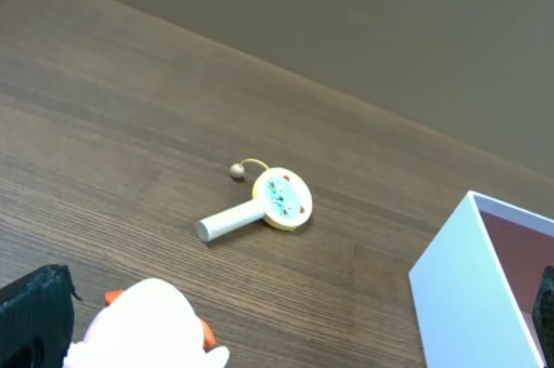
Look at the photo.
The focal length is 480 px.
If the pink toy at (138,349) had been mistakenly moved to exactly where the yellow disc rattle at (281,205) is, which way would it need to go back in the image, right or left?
Left.
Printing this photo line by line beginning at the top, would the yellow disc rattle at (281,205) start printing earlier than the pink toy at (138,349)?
Yes.
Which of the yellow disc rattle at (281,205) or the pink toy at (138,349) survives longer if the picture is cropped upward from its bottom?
The yellow disc rattle.
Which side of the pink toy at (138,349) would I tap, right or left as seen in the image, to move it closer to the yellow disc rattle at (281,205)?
Left.
